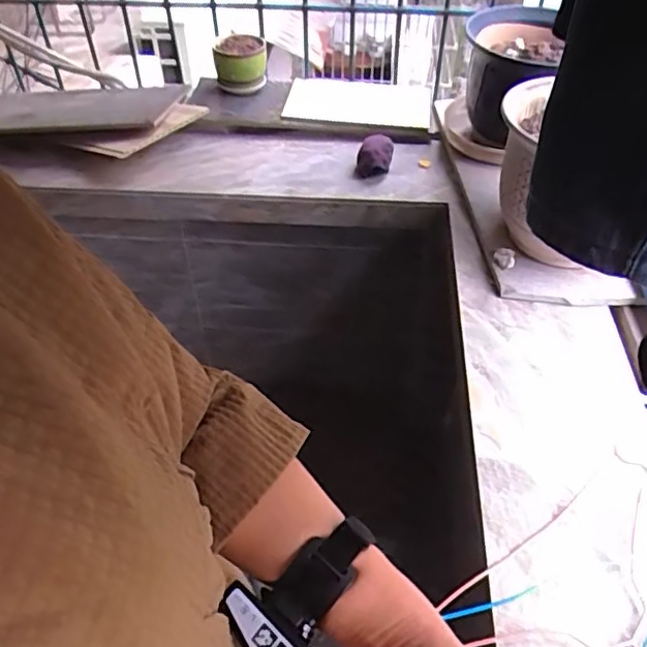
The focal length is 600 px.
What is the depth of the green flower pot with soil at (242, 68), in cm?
139.6
